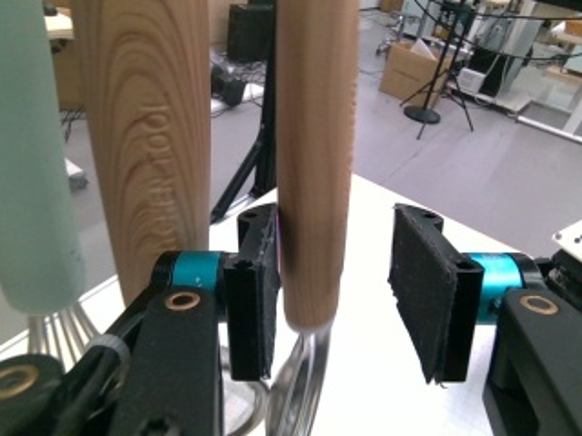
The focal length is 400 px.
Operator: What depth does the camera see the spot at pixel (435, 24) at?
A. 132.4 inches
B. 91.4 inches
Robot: A
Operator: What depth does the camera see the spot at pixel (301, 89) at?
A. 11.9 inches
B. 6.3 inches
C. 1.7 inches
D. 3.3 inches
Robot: D
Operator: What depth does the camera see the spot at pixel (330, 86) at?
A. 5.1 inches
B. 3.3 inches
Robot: B
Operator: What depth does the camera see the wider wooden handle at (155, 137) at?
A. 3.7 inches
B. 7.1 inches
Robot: A
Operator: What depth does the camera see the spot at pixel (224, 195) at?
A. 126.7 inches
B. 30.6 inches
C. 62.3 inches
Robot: C
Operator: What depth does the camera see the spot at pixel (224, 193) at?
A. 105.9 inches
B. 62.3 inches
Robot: B
